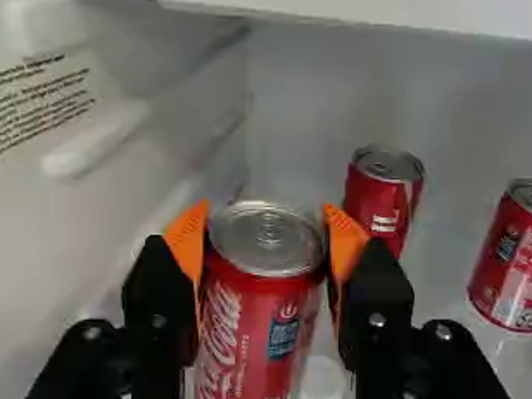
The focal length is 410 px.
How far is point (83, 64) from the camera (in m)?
0.177
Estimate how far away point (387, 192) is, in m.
0.299
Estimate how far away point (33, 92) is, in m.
0.153
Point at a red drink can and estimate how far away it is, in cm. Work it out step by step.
Position in the image: (384, 185)
Edge pixels: (346, 190), (416, 208)
Size in the image = √((416 - 346)² + (208 - 190)²) = 72 px
Physical size ≈ 5.3 cm
Distance from the camera = focal length · physical size / size in the image = 410 · 5.3 / 72 = 30.2 cm
